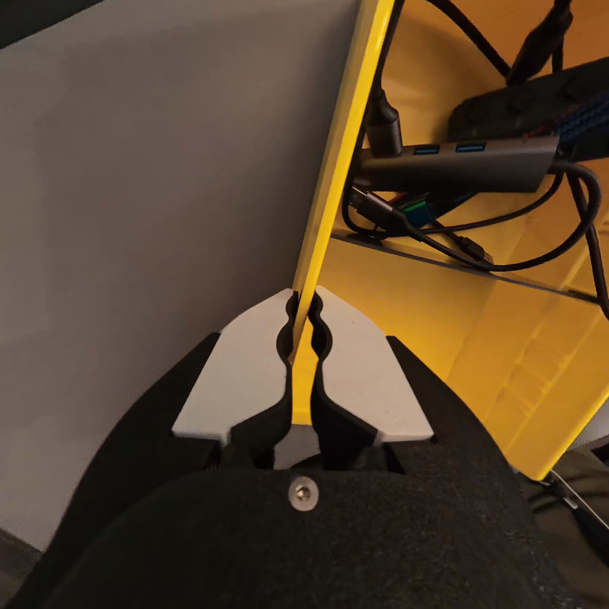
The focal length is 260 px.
Operator: Is the spot at (164,580) more distant from the camera than 2 cm?
(A) No
(B) Yes
Robot: (B) Yes
Operator: Compare the depth of the spot at (357,441) and the spot at (605,599); which is closer to the camera?
(A) the spot at (357,441)
(B) the spot at (605,599)
Robot: (A) the spot at (357,441)
Operator: depth of the spot at (14,316)
(A) 4.3 cm
(B) 9.2 cm
(C) 19.6 cm
(D) 2.0 cm
Robot: (C) 19.6 cm
Operator: Depth comparison between the spot at (581,242) and the spot at (105,97): which is farther?
(A) the spot at (581,242)
(B) the spot at (105,97)
Robot: (A) the spot at (581,242)
Operator: Tell me the distance between the camera and the spot at (247,466).
(A) 12.0 cm
(B) 5.6 cm
(C) 25.6 cm
Robot: (B) 5.6 cm
